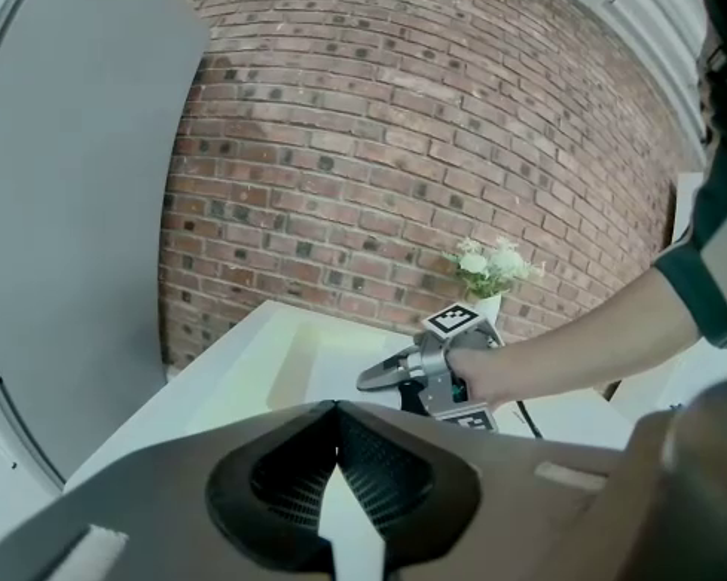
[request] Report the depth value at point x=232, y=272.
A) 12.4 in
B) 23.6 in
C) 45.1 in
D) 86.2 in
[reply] B) 23.6 in
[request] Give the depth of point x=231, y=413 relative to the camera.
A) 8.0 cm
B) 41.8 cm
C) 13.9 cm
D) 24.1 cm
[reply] D) 24.1 cm
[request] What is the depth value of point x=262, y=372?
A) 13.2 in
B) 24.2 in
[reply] A) 13.2 in
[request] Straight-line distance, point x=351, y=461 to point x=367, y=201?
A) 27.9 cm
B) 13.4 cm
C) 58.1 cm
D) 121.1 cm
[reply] C) 58.1 cm
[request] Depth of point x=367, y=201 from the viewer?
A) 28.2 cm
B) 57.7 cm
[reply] B) 57.7 cm
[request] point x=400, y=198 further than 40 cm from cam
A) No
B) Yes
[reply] B) Yes
